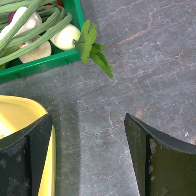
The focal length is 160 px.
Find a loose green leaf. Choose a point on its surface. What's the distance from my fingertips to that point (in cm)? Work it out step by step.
Where the fingertips would meet: at (87, 117), depth ≈ 14.9 cm
Loose green leaf: at (90, 45), depth ≈ 23.8 cm
Forward = object depth - fingertip depth = 23.8 - 14.9 = 8.9 cm
Right of the fingertips ≈ 0.4 cm
Down from the fingertips ≈ -9.8 cm
Total distance = sqrt(forward^2 + right^2 + down^2) = sqrt(8.9^2 + 0.4^2 + (-9.8)^2) = 13.2 cm
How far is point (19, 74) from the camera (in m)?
0.368
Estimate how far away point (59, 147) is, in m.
0.347
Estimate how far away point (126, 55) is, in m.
0.363
